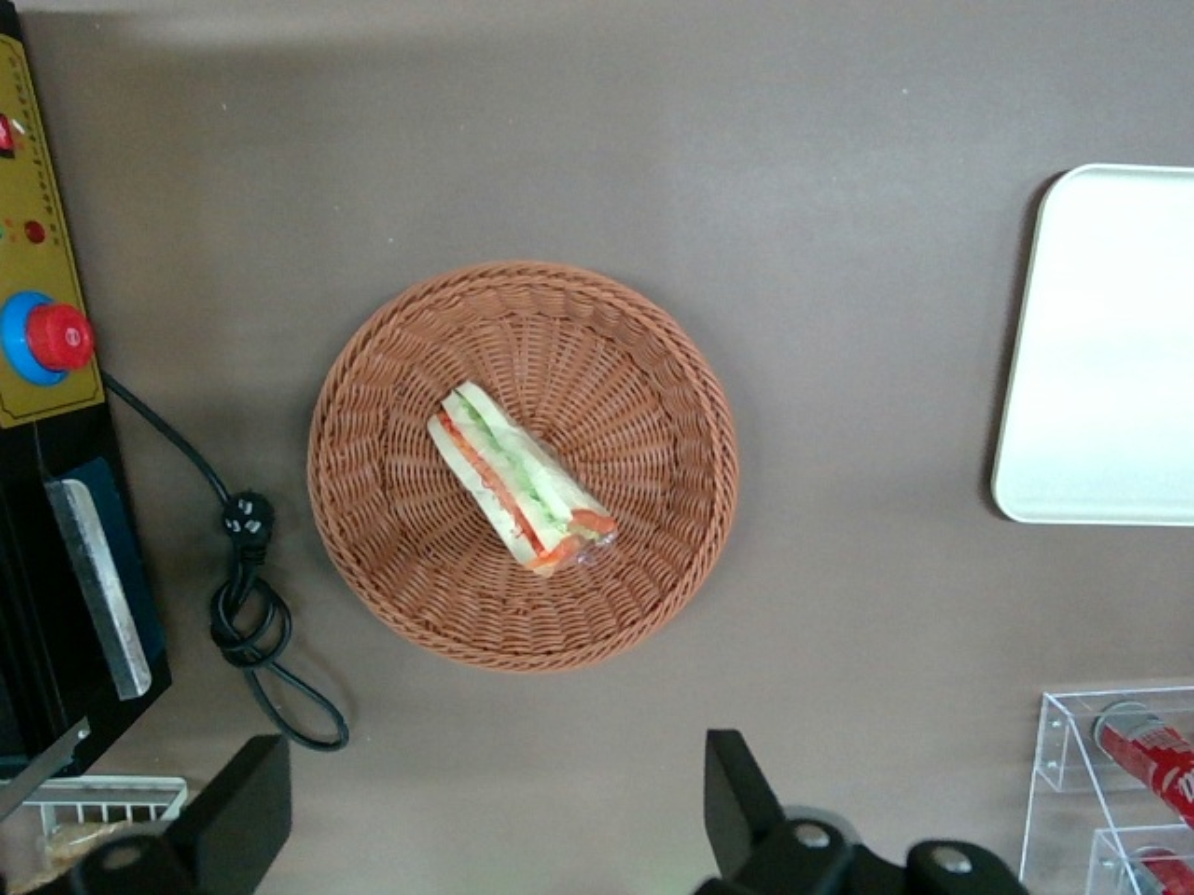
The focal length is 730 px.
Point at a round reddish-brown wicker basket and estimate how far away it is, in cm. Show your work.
Location: (381, 392)
Endpoints: (313, 514), (732, 421)
Size in pixels = √((732 - 313)² + (514 - 421)²) = 429 px
True size ≈ 29.4 cm
Depth = focal length · true size / size in pixels = 730 · 29.4 / 429 = 50.0 cm
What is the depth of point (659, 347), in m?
0.488
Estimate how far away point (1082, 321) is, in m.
0.537
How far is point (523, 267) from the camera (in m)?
0.465
